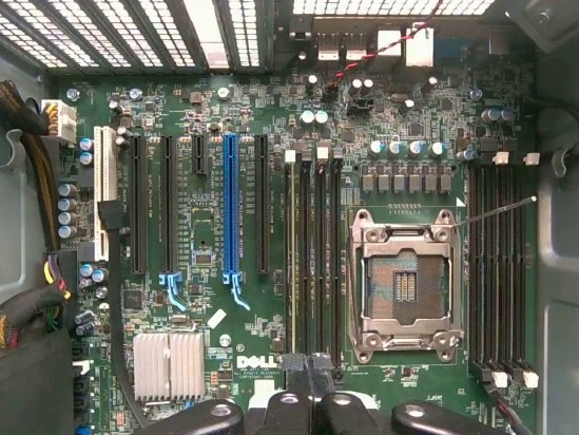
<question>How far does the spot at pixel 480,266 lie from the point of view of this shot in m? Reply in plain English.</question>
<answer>Roughly 0.280 m.</answer>
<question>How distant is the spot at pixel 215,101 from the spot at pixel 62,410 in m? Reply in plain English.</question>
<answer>It comes to 0.213 m.</answer>
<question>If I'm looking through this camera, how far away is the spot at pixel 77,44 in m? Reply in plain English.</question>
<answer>About 0.232 m from the camera.</answer>
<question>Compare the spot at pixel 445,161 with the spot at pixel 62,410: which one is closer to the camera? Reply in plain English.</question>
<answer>The nearer one is the spot at pixel 62,410.</answer>
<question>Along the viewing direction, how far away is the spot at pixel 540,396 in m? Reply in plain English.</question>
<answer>Estimated at 0.280 m.</answer>
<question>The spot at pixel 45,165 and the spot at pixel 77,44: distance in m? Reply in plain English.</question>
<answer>About 0.076 m, straight-line.</answer>
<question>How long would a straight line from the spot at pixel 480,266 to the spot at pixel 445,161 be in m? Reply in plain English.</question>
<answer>I'd say 0.075 m.</answer>
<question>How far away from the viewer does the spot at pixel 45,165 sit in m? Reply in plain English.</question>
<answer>Somewhere near 0.255 m.</answer>
